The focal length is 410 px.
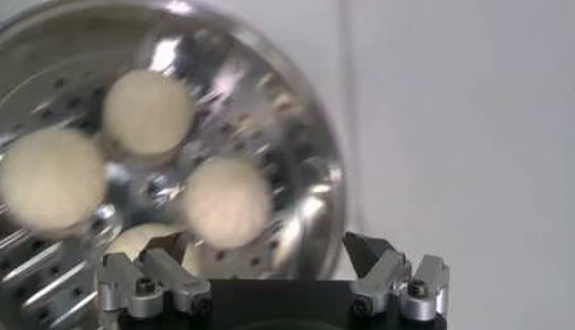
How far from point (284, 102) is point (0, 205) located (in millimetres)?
246

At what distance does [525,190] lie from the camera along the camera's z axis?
1.272 feet

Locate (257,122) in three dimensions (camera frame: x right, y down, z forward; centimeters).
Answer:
(-3.0, -4.2, 40.1)

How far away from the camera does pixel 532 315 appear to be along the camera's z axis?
365 millimetres

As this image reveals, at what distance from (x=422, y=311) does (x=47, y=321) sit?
0.870 feet

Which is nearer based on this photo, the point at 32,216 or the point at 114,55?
the point at 32,216

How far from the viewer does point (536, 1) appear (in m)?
0.40

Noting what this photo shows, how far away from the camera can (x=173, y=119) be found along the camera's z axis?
1.132 ft

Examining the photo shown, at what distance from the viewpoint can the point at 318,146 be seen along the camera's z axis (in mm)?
350

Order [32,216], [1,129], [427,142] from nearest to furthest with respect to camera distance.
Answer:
[32,216] < [1,129] < [427,142]

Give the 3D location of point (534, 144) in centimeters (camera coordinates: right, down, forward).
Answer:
(21.8, -1.9, 38.6)

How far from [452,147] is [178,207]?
0.31m

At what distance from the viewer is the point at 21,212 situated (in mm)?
279

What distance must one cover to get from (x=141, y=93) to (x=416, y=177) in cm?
34.4

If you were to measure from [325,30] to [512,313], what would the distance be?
0.52m

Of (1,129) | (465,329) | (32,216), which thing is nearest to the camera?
(32,216)

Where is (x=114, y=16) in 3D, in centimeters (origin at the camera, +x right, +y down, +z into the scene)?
(-15.0, -12.8, 33.6)

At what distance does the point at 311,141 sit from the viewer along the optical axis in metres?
0.35

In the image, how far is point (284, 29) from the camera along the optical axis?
68.3 cm

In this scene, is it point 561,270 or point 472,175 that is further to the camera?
point 472,175

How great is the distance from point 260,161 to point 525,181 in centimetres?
23.8

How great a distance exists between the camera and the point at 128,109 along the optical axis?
0.33 meters
